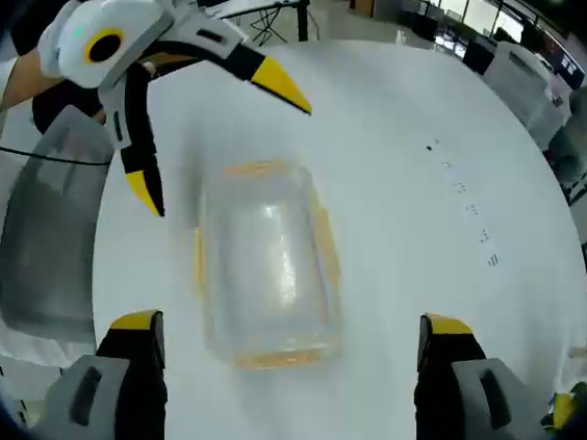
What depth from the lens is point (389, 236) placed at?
0.828ft

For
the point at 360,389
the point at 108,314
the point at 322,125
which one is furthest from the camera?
the point at 322,125

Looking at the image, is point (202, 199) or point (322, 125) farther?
point (322, 125)

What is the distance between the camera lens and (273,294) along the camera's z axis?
0.752 feet

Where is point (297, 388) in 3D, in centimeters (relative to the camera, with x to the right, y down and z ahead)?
(0.5, 17.8, 18.3)

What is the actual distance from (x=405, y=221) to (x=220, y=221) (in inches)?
9.37

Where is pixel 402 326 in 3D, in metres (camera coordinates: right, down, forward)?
(0.123, 0.119, 0.206)

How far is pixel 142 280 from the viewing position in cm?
23.5

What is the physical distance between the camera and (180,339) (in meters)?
0.205

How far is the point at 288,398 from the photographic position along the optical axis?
0.178m

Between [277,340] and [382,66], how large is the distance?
0.641 m

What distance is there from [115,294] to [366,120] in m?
0.489

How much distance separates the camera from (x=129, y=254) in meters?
0.251

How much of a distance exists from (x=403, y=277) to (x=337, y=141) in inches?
8.48

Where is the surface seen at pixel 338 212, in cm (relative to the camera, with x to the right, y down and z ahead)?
(5.6, -0.9, 26.8)

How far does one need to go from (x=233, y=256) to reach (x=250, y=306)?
0.202ft

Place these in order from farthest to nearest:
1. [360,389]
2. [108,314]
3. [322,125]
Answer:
[322,125], [108,314], [360,389]

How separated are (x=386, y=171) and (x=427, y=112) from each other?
0.221 meters

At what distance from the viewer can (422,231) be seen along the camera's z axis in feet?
0.830

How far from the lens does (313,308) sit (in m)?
0.222

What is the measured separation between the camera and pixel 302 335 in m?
0.209

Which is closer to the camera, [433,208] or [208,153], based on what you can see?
[433,208]

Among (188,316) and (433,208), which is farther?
(433,208)
